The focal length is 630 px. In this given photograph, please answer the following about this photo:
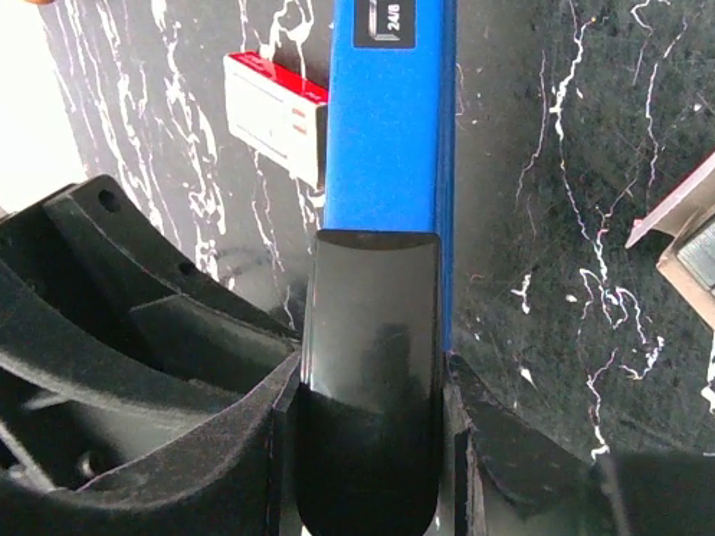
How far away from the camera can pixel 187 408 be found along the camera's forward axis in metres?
0.161

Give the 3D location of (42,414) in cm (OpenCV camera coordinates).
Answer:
(-7.9, 3.7, 16.1)

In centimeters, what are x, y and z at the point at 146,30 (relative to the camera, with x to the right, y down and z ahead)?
(-12.3, -13.9, 38.1)

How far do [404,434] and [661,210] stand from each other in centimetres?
8.7

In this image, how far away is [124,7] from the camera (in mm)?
394

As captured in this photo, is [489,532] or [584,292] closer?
[489,532]

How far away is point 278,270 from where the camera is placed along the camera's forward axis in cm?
36.2

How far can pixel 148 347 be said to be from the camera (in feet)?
0.640

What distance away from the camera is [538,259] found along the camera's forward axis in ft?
0.670

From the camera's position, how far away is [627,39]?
15.4 cm

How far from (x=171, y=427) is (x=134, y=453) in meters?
0.018

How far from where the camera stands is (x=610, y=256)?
0.594 ft

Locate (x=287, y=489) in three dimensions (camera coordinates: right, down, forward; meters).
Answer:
(-0.013, 0.041, 0.114)

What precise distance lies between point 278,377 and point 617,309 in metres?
0.113

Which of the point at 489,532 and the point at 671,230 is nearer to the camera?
the point at 489,532

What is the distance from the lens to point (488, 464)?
0.079 meters

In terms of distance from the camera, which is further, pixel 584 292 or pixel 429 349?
pixel 584 292

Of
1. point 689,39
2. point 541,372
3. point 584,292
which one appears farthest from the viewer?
point 541,372

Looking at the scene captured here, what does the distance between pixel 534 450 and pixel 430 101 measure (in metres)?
0.074

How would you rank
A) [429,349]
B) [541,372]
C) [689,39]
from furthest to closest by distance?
[541,372], [689,39], [429,349]

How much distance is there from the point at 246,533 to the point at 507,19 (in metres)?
0.156

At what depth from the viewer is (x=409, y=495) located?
0.371ft
